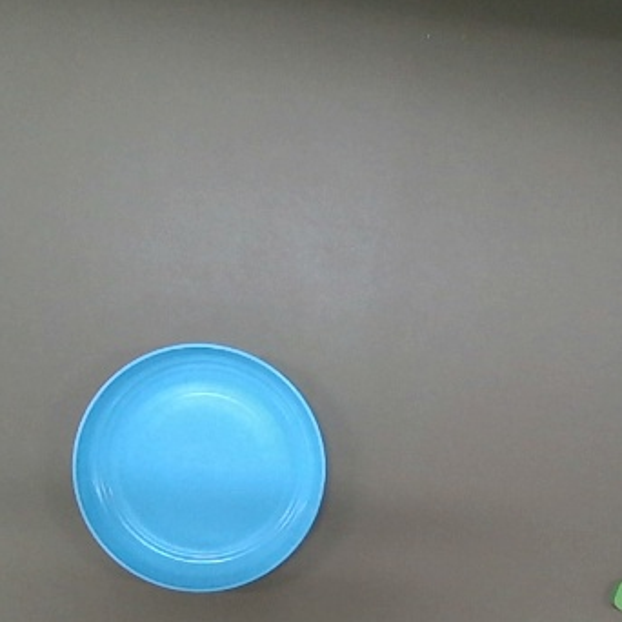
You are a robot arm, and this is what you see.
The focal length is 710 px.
<question>Tell me the width of the blue plate in the real world.</question>
<answer>7.8 inches</answer>
<question>What's the camera depth reading for the blue plate?</question>
<answer>22.5 inches</answer>
